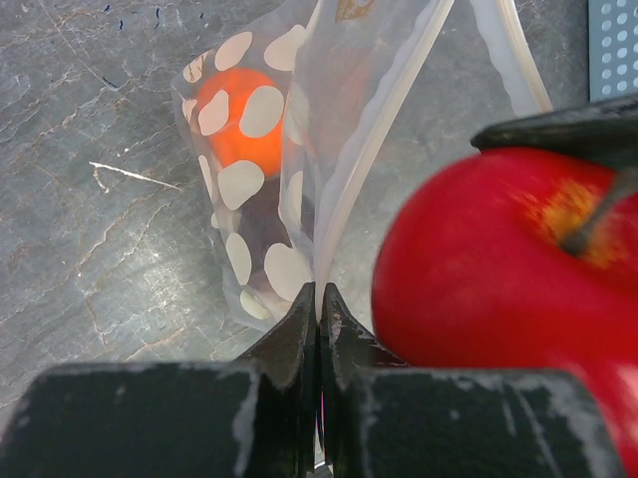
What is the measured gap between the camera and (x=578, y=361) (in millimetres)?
60

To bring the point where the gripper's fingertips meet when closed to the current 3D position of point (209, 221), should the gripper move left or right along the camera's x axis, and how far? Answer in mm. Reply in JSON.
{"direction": "left", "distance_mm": 92}

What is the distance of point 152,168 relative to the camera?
0.302 meters

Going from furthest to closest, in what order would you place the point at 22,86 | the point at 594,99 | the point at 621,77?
the point at 594,99
the point at 621,77
the point at 22,86

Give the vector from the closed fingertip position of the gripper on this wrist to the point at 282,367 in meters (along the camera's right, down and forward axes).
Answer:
(-0.006, 0.006, -0.075)

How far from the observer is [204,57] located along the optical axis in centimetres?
29.9

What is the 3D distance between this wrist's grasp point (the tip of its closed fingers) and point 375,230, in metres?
0.218

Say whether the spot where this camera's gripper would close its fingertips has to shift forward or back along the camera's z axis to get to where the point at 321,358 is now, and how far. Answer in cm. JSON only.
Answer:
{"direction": "back", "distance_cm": 6.4}

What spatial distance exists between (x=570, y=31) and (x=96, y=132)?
0.449m

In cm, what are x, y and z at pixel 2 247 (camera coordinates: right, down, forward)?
(-23.7, 0.7, 28.3)

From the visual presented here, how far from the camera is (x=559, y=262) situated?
7.1 centimetres

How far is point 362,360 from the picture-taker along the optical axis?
7.8 centimetres

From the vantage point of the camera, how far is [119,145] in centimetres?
29.4

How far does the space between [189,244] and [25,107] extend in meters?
0.149

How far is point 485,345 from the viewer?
6.8cm

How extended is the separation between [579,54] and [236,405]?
1.619 ft

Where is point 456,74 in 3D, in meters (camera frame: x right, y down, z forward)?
(0.122, -0.153, 0.360)

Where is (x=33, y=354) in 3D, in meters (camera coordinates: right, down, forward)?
(-0.227, 0.090, 0.298)

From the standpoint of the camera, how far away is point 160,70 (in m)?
0.294

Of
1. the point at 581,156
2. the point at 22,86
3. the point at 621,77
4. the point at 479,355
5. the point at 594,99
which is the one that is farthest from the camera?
the point at 594,99

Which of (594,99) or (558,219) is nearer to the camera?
(558,219)

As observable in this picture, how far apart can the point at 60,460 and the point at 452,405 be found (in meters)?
0.031

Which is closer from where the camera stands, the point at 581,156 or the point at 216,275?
the point at 581,156

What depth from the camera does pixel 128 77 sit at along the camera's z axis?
0.289 metres

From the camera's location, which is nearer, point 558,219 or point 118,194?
point 558,219

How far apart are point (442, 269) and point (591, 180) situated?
41mm

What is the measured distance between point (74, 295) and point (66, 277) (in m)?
0.015
